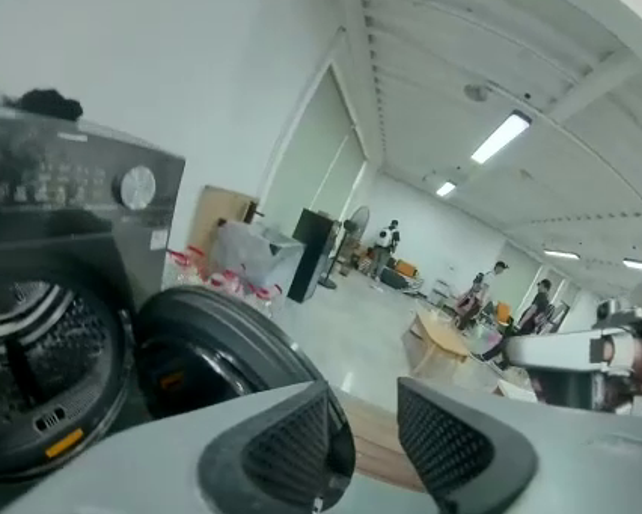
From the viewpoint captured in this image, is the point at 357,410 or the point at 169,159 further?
the point at 357,410

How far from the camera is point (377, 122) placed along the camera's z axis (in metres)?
3.654

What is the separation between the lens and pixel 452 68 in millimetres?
1629

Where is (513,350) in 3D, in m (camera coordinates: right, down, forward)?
(0.142, 0.070, 0.125)

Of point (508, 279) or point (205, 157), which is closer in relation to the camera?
point (205, 157)

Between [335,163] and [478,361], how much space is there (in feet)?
13.329

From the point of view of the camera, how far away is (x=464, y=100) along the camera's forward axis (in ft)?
6.382

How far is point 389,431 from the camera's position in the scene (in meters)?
1.100

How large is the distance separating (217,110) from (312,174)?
1.955 meters

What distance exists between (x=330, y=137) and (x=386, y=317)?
110.33 inches

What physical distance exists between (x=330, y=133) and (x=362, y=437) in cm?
328.8

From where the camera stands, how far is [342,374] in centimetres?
169.4

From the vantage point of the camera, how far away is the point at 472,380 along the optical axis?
90.36 inches

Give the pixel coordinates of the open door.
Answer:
(216, 354)

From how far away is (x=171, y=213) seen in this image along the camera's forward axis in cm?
42.0

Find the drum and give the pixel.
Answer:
[6, 348]

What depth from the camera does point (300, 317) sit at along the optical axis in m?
2.399

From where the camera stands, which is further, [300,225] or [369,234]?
[369,234]

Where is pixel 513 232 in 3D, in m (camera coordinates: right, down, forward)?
(4.331, -0.629, 4.083)
